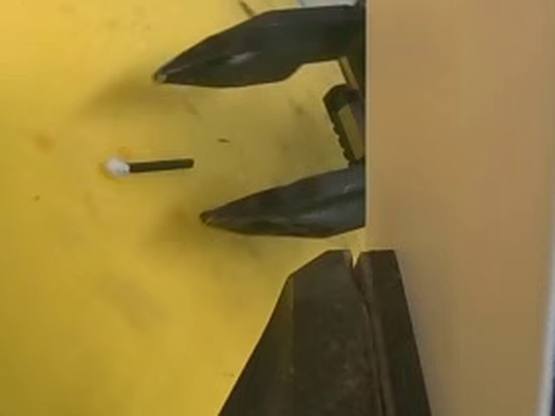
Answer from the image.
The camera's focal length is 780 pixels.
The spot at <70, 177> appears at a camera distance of 21.7 cm.
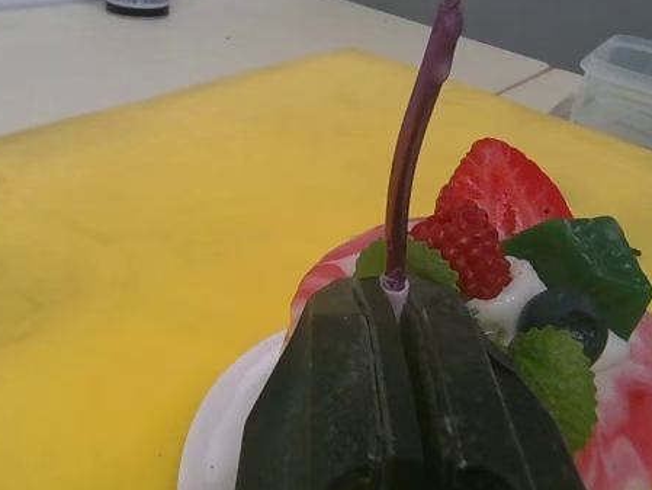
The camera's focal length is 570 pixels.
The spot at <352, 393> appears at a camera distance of 6.2 cm.
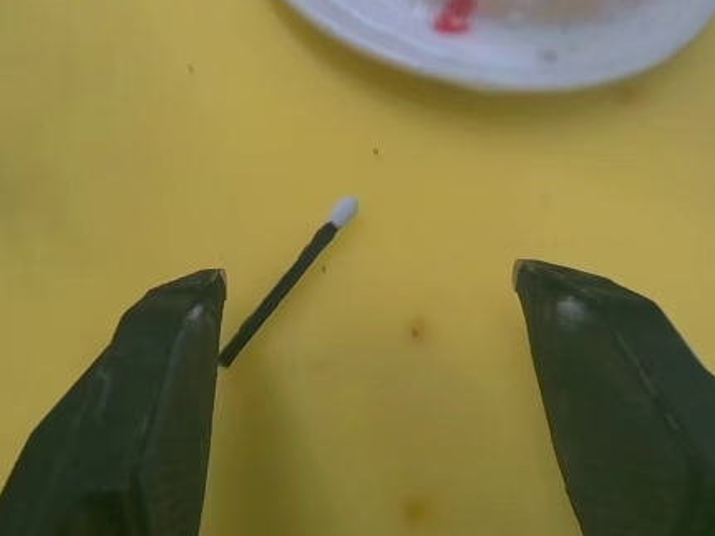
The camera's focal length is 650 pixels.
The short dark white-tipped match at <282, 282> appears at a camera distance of 11.7 cm.
